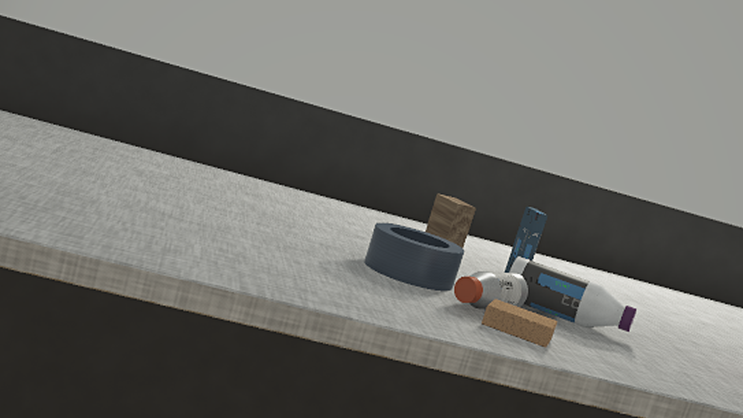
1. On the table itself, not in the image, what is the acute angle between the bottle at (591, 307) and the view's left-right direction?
approx. 22°
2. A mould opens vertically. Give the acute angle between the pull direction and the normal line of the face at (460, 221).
approx. 89°
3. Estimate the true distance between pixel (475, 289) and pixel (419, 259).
approx. 8 cm
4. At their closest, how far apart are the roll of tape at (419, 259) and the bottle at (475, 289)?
approx. 3 cm
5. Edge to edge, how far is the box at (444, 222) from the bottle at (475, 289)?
approx. 21 cm
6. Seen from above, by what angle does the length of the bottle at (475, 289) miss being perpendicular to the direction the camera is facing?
approx. 48°
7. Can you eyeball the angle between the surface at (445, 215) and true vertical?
approx. 1°
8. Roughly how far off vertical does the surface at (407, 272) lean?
approx. 0°
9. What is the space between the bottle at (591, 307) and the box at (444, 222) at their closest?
approx. 16 cm
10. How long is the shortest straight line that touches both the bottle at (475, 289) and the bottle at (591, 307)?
approx. 3 cm
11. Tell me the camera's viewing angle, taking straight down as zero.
approx. 82°
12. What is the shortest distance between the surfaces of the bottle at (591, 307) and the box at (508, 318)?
approx. 11 cm
